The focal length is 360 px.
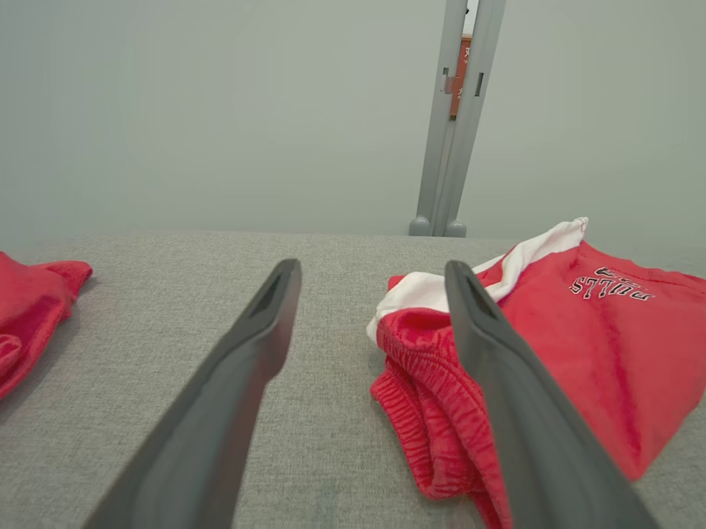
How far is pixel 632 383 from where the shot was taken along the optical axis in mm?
174

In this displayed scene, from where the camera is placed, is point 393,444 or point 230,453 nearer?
point 230,453

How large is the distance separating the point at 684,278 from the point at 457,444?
0.276 m

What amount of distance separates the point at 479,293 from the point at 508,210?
2.100 ft

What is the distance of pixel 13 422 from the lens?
0.185 meters

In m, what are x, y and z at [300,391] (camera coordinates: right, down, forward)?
(-0.029, 0.072, 0.205)

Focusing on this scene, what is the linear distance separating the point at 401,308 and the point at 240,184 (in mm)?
527

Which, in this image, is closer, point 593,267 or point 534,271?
point 534,271

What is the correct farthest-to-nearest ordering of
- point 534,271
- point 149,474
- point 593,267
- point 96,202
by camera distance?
point 96,202
point 593,267
point 534,271
point 149,474

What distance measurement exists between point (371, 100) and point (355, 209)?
0.633ft

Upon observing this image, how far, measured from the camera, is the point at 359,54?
526 millimetres

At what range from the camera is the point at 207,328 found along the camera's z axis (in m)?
0.244

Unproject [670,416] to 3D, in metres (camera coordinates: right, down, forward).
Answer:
(0.149, 0.072, 0.161)

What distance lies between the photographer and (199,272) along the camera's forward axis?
299 millimetres

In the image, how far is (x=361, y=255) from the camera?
335 millimetres

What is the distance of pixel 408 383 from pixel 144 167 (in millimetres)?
621

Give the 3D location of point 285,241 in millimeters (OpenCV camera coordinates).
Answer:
(-66, -23, 354)

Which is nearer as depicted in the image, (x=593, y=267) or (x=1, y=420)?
(x=1, y=420)

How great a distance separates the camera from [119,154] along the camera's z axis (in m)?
0.600

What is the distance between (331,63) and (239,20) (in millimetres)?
142

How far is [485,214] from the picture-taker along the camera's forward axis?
2.200 ft

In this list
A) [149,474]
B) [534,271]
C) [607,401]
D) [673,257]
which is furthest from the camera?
[673,257]

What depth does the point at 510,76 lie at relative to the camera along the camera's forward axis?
536mm
